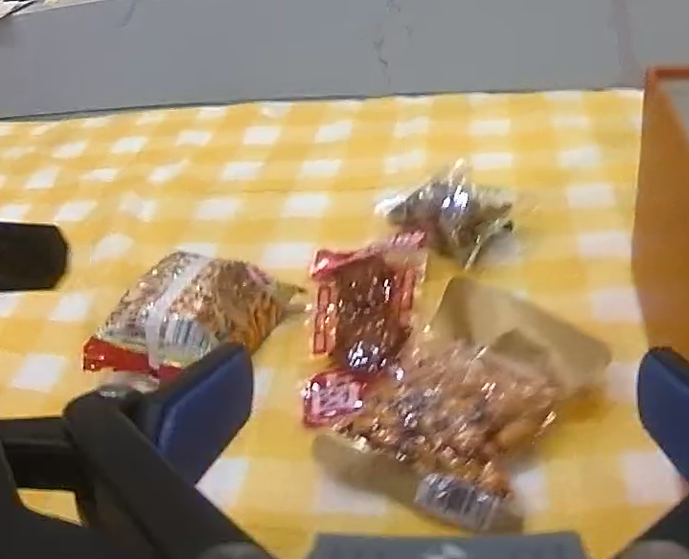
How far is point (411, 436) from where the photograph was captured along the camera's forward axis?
0.28 metres

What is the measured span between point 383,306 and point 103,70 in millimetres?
1609

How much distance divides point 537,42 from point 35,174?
48.05 inches

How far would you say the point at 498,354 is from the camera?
0.31m

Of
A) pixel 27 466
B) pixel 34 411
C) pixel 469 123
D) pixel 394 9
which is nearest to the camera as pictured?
pixel 27 466

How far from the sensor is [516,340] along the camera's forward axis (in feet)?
1.03

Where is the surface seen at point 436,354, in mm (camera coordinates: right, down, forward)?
(40, 34, 320)

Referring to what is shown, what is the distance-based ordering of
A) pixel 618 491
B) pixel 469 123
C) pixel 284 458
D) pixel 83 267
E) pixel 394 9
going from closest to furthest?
1. pixel 618 491
2. pixel 284 458
3. pixel 83 267
4. pixel 469 123
5. pixel 394 9

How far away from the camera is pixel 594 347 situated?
0.998 feet

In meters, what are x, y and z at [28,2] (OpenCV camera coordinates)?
(-0.914, -0.737, 1.786)

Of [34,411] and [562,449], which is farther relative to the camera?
[34,411]

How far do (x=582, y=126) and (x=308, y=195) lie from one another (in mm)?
217

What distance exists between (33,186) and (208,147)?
15.8 cm

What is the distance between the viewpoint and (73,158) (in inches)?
23.74

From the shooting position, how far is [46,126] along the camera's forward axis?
679 mm

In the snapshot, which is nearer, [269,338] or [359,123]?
[269,338]

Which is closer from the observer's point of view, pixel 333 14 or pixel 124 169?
pixel 124 169

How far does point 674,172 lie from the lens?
272mm

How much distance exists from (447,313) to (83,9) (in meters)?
1.64

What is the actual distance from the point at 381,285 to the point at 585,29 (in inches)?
51.38

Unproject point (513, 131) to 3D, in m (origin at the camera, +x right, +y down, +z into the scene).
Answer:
(0.128, -0.112, 0.531)

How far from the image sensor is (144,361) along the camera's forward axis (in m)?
0.35

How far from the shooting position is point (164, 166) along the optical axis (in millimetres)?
564
